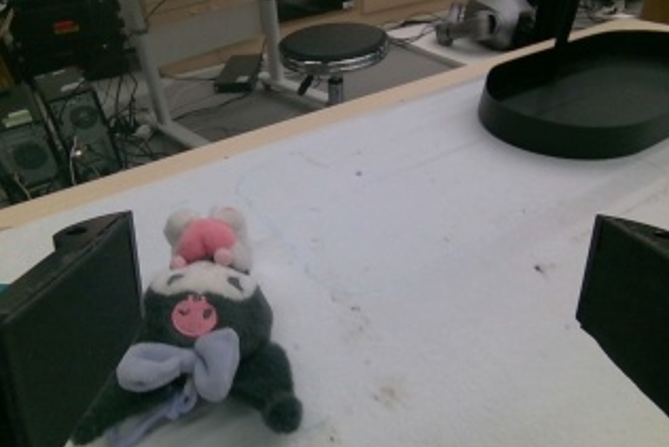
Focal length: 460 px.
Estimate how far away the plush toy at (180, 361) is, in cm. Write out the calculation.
True span ≈ 6.3 cm
Opposite edges: (170, 271), (186, 412)
Span in the image = √((186 − 170)² + (412 − 271)²) = 142 px
Depth = focal length × true span / span in the image = 460 × 6.3 / 142 = 20.4 cm
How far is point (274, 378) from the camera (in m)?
0.20
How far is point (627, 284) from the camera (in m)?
0.08
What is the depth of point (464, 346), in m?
0.24
